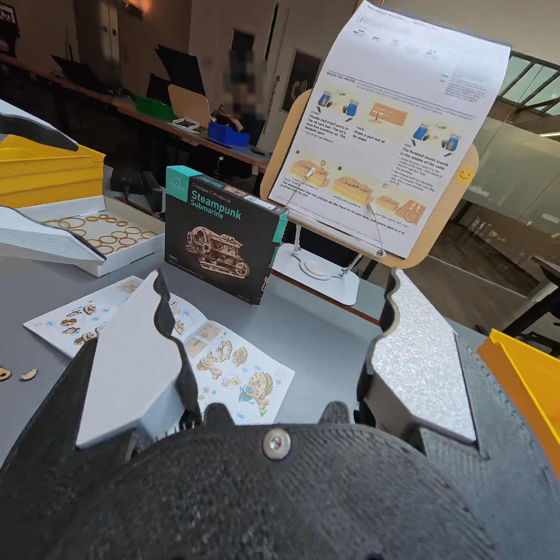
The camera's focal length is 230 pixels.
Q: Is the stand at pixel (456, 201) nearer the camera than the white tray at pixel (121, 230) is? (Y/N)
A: Y
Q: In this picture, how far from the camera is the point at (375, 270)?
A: Roughly 2.7m
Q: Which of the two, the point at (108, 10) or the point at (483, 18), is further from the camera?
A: The point at (108, 10)
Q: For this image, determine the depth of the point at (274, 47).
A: Roughly 3.7m
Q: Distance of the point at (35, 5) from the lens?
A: Roughly 3.7m
